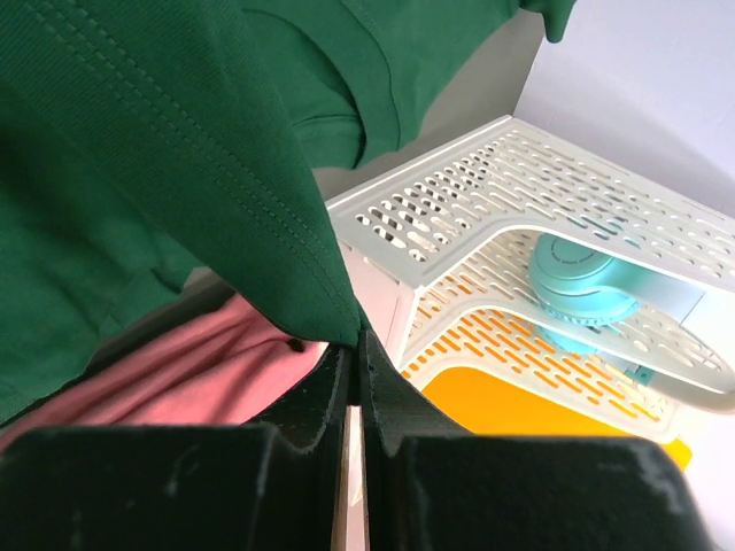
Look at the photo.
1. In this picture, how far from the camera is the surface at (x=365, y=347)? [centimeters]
Roughly 12.4 cm.
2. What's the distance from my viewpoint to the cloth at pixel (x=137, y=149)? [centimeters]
Roughly 11.5 cm.
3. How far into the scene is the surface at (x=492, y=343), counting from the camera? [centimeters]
Roughly 44.3 cm.
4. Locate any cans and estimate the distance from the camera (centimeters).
No cans in this image.
